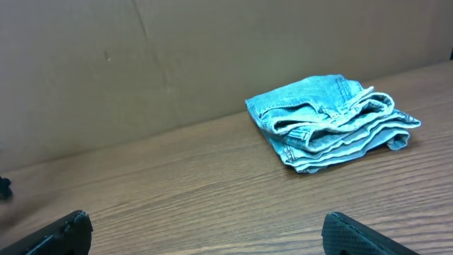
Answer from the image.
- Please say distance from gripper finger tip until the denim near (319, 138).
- About 32 cm
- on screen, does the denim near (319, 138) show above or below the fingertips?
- Above
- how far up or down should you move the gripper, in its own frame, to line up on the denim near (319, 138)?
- Down 9 cm
